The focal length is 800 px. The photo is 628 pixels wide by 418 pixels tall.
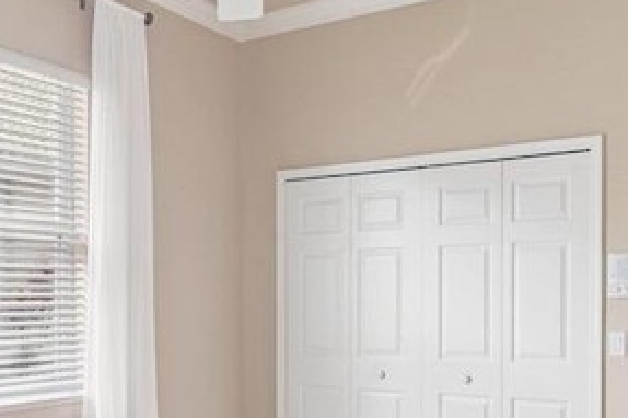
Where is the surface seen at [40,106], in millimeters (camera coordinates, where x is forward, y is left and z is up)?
(3837, 1244, 458)

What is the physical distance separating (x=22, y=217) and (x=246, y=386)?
1785mm

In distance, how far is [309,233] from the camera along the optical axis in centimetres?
469

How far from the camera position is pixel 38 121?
3.83m

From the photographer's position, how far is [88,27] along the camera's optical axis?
13.4 feet

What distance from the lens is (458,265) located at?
411 centimetres

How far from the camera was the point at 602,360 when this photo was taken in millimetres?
3605

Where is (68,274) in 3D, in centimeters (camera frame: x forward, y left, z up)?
(386, 115, -32)

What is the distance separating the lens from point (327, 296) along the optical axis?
4589 mm

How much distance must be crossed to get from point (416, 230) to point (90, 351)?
5.77 feet

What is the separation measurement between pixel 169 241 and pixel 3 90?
1.17 metres

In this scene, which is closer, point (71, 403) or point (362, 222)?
point (71, 403)

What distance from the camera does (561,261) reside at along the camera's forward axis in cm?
379

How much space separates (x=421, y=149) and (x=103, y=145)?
1616 mm

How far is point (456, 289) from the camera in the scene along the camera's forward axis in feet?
13.5

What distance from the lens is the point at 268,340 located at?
480 centimetres

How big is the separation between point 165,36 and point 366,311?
6.11 ft

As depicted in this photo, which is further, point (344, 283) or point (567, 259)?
point (344, 283)

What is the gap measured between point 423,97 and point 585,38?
90 centimetres

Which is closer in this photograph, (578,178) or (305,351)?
(578,178)

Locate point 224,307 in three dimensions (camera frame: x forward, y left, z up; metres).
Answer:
(4.79, 0.53, -0.60)
